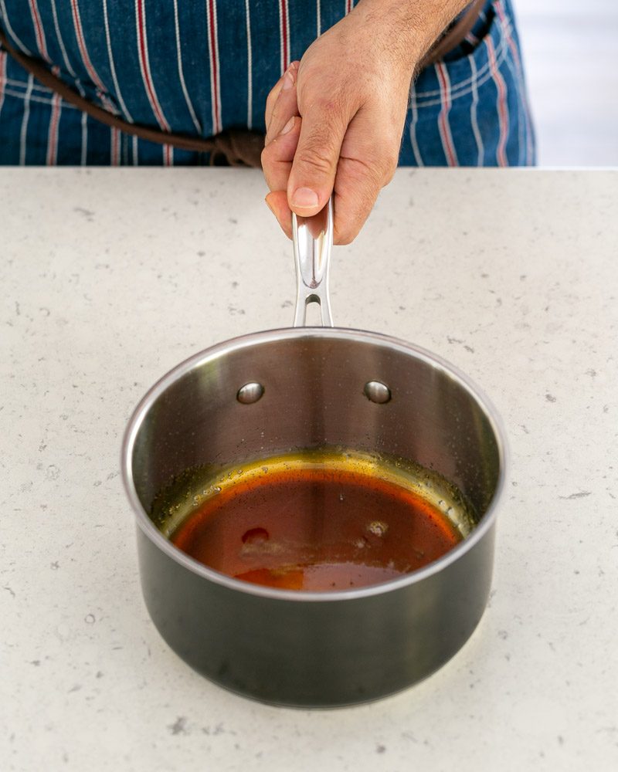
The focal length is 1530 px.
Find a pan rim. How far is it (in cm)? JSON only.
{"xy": [312, 595], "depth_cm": 60.6}
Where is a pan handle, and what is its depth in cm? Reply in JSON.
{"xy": [314, 262], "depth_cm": 76.7}
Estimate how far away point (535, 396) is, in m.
0.820
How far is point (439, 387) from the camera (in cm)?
71.8
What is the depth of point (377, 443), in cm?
78.6
